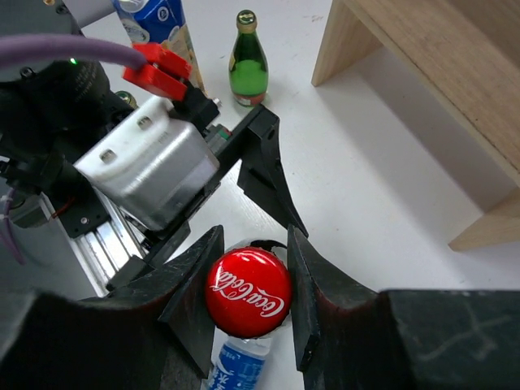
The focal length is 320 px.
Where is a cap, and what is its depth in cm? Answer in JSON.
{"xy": [246, 18], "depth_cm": 43.1}
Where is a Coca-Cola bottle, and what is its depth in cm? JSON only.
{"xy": [248, 288], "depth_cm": 10.0}
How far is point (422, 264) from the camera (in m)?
0.530
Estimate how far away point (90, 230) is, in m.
0.523
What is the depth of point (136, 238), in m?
0.528
